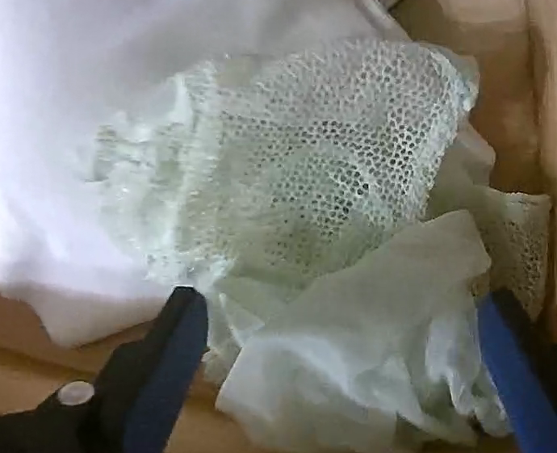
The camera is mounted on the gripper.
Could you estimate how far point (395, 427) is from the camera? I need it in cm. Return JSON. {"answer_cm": 12.1}
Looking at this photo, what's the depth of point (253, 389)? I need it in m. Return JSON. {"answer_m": 0.127}
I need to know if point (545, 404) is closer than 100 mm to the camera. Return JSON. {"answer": true}
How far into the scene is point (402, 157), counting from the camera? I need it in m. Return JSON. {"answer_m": 0.127}
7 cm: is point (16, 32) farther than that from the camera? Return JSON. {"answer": true}
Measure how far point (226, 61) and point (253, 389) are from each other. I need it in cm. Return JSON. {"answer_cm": 8.7}
